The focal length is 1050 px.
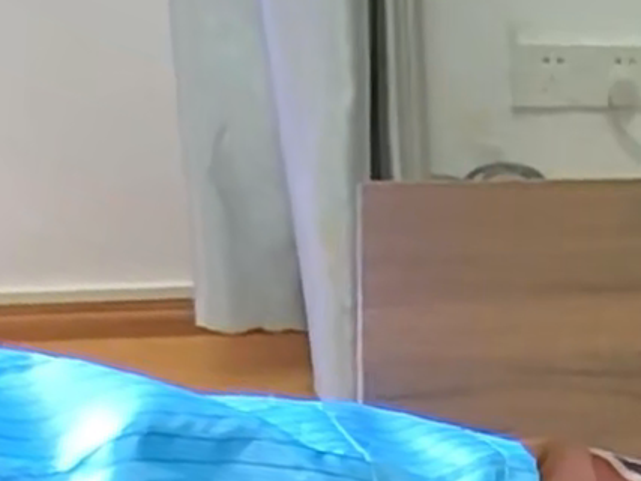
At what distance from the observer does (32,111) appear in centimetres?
124.2

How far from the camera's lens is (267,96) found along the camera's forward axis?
110.9 centimetres

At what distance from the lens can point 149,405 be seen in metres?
0.224

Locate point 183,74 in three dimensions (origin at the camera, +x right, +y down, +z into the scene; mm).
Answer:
(-129, -166, 1155)

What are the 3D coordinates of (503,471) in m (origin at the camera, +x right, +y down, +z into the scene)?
(0.046, 0.058, 0.257)

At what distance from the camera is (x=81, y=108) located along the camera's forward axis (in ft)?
4.023

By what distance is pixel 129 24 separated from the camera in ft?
3.808

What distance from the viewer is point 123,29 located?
1.165m

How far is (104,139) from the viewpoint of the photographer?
1.234m

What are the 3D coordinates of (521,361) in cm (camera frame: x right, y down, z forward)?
(7.6, 4.6, 39.0)

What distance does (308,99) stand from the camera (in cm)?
116.2

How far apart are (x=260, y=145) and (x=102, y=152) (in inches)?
8.02

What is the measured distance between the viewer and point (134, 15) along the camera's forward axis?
1.153 metres
